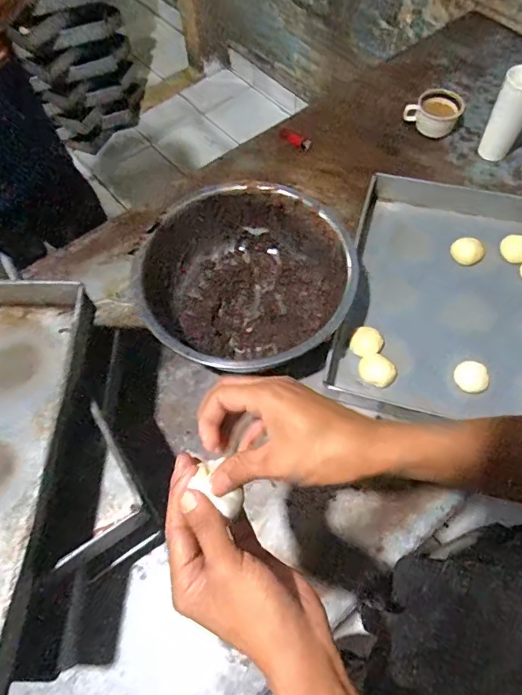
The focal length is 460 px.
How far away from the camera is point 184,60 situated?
238.9 centimetres

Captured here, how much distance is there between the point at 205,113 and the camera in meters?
2.351

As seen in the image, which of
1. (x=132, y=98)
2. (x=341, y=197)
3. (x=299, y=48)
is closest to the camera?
(x=341, y=197)

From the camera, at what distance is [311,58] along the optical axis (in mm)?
1898

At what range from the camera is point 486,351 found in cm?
78.9

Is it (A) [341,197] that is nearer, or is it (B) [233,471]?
(B) [233,471]

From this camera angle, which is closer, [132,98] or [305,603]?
[305,603]

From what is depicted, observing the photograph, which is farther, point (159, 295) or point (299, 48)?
point (299, 48)

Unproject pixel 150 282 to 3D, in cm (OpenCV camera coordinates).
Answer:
(-19.7, -11.6, 82.0)

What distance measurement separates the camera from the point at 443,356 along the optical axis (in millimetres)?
794

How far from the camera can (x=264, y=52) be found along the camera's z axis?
205.0cm

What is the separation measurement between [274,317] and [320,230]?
17.2 centimetres

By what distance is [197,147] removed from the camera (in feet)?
6.967

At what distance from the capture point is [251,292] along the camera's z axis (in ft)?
2.815

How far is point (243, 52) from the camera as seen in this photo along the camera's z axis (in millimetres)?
2137

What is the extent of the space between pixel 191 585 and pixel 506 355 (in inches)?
26.46

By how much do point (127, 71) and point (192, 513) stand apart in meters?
2.338

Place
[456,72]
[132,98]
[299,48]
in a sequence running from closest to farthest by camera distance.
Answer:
1. [456,72]
2. [299,48]
3. [132,98]

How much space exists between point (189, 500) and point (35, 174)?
105.7cm

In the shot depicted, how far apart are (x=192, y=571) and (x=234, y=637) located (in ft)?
0.162

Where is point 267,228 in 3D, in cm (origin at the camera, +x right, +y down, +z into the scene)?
(1.1, -22.5, 86.9)

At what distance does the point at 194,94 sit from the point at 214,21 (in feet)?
1.088

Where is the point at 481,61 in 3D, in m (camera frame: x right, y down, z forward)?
(0.544, -0.708, 1.136)
